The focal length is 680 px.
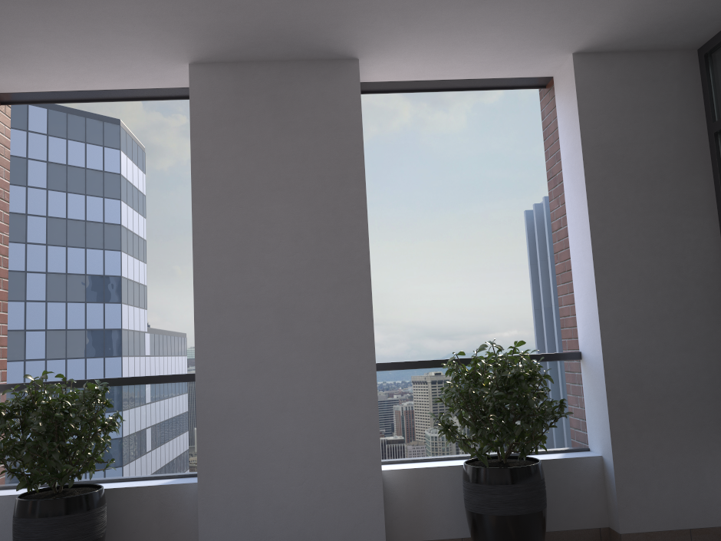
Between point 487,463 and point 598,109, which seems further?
point 598,109

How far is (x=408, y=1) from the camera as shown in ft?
11.1

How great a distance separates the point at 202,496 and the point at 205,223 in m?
1.50

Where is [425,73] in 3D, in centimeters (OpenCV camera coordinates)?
(41, -125, 429)

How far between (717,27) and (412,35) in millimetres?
1757

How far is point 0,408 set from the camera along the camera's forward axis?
11.3 ft

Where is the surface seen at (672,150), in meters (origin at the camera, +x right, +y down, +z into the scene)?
(1.87, -0.72, 4.06)

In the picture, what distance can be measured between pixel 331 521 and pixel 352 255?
146 centimetres

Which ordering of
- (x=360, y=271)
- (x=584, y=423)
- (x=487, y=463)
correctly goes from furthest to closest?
1. (x=584, y=423)
2. (x=360, y=271)
3. (x=487, y=463)

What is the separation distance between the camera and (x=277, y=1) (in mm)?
3328

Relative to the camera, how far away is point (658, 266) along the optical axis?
397 cm

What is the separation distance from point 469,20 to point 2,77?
2.74 m

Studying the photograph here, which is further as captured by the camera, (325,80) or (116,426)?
(325,80)

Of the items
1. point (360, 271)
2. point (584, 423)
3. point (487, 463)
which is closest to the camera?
point (487, 463)

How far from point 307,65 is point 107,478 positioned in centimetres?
269

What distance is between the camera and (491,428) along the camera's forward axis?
140 inches

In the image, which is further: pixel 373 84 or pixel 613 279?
pixel 373 84

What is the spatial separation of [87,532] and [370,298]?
1.88m

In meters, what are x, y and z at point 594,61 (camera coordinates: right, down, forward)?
(1.42, -1.27, 4.11)

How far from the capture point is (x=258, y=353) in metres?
3.79

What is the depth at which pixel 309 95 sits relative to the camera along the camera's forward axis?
3.99 m

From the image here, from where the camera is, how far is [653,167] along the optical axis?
13.3ft

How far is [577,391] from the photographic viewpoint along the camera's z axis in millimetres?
4204
